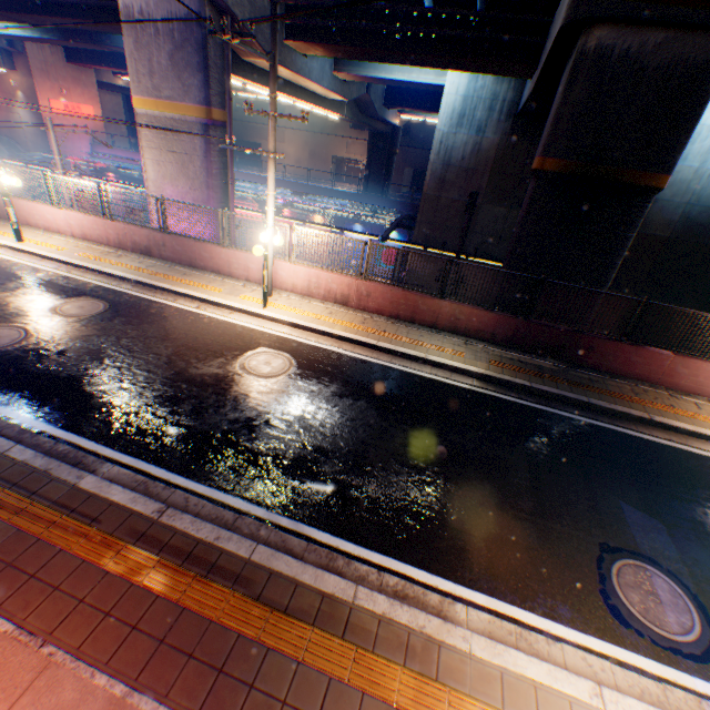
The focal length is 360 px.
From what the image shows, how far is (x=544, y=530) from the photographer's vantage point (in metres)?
5.66

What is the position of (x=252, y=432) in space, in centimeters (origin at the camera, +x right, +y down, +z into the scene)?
(-192, 144, 664)

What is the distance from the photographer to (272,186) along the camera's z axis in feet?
33.2

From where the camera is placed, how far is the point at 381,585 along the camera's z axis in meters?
4.59

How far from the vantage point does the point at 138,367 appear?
7.85 metres

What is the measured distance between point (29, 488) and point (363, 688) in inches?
195

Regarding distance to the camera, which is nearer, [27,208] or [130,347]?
[130,347]

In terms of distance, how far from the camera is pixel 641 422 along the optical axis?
28.3ft

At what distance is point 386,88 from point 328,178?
26096 millimetres

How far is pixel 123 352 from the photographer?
27.2 feet

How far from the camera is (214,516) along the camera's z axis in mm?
5086

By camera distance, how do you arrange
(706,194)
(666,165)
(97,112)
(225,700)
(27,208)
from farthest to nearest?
1. (97,112)
2. (706,194)
3. (27,208)
4. (666,165)
5. (225,700)

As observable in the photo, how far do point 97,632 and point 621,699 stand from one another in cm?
550

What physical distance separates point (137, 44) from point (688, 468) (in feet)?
63.8

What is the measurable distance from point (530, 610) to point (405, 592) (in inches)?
64.8

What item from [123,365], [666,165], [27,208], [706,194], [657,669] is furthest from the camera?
[706,194]

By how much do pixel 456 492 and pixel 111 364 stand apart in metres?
7.62

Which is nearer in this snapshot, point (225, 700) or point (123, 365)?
point (225, 700)

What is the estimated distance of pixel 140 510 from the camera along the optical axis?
4797 mm

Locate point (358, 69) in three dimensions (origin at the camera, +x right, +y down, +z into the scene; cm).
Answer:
(20, -1461, 1816)

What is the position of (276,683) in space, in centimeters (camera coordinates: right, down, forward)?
(-77, 322, 347)

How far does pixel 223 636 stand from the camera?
3.74 metres

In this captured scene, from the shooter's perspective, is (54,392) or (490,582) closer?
(490,582)
